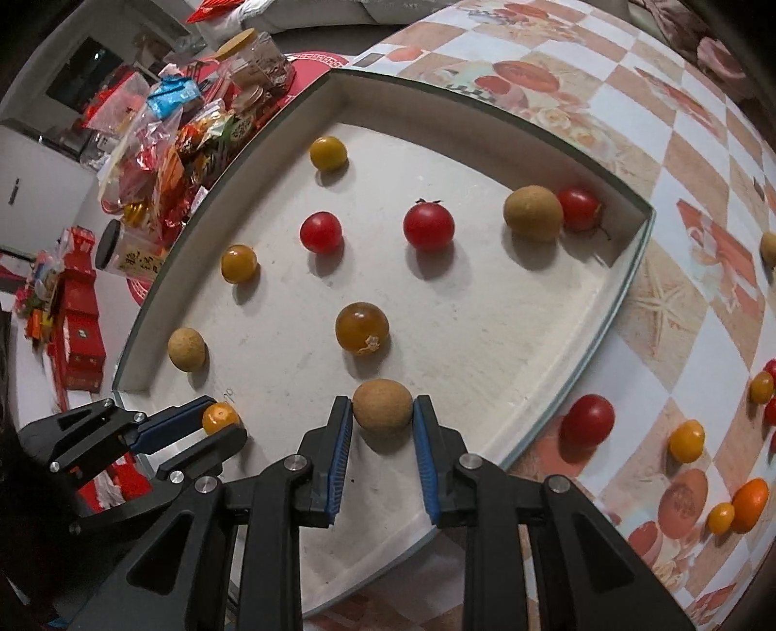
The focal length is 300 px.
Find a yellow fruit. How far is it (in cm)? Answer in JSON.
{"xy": [328, 153], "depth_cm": 14.8}
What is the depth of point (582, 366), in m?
0.084
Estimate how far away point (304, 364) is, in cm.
14.6
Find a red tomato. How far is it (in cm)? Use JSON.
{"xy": [587, 419], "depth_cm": 9.4}
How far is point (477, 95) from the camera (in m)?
0.147
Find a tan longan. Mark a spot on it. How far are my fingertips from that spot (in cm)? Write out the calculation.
Where the fingertips would meet: pixel (383, 413), depth ≈ 12.9 cm
Tan longan: pixel (382, 405), depth ≈ 11.3 cm
Ahead = object depth − fingertip depth = 11.3 − 12.9 = -1.6 cm
Right of the fingertips ≈ 0.0 cm
Down from the fingertips ≈ -0.8 cm
Straight-line distance = √(ahead² + right² + down²) = √((-1.6)² + 0.0² + (-0.8)²) = 1.8 cm
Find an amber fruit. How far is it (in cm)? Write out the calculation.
Pixel: (361, 328)
Edges: (335, 333), (389, 324)
Apparent size = √((389 − 335)² + (333 − 324)²) = 55 px
Actual size ≈ 2.3 cm
Depth = focal length × actual size ÷ apparent size = 300 × 2.3 ÷ 55 = 12.5 cm
